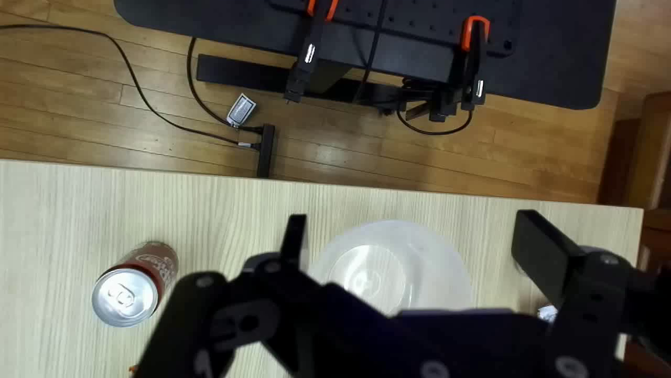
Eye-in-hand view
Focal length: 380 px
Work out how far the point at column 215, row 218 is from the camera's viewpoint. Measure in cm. Around 45 centimeters.
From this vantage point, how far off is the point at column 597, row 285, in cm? Around 9 centimeters.
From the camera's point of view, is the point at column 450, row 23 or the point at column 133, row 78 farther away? The point at column 133, row 78.
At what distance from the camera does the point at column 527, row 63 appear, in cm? Around 50 centimeters.
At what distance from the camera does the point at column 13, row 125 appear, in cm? Around 104 centimeters.
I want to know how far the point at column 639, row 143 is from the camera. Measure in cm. Around 129 centimeters.
